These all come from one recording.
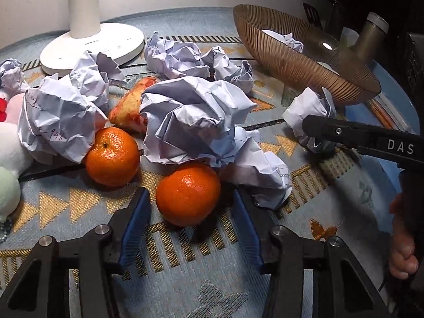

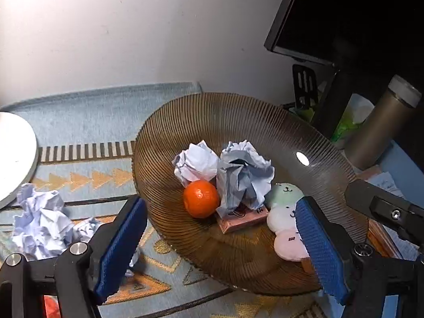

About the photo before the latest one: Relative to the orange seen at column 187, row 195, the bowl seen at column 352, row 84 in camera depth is farther.
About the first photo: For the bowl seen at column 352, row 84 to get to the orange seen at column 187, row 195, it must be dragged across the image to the left.
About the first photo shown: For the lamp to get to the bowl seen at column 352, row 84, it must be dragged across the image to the right.
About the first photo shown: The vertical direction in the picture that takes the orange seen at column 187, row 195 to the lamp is up.
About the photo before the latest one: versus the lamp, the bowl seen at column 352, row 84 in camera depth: closer
